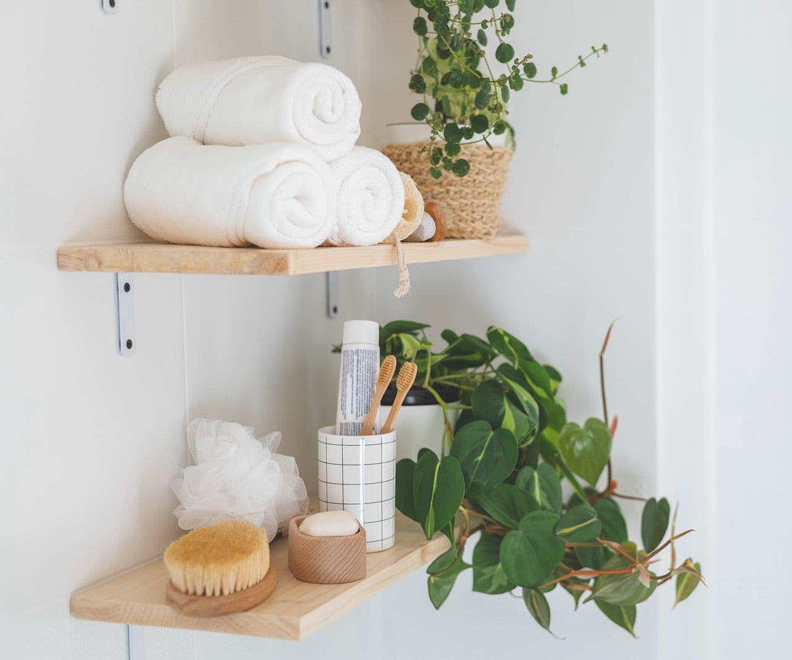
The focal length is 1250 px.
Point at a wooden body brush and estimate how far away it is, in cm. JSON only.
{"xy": [219, 570], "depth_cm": 104.0}
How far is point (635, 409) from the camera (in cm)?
146.6
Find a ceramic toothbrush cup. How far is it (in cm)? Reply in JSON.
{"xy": [359, 482], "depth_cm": 122.1}
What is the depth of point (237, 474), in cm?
119.6
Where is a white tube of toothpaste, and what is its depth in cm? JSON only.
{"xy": [357, 376], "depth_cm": 126.9}
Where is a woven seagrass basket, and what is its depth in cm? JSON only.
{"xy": [457, 190], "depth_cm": 136.7}
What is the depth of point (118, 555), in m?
1.161
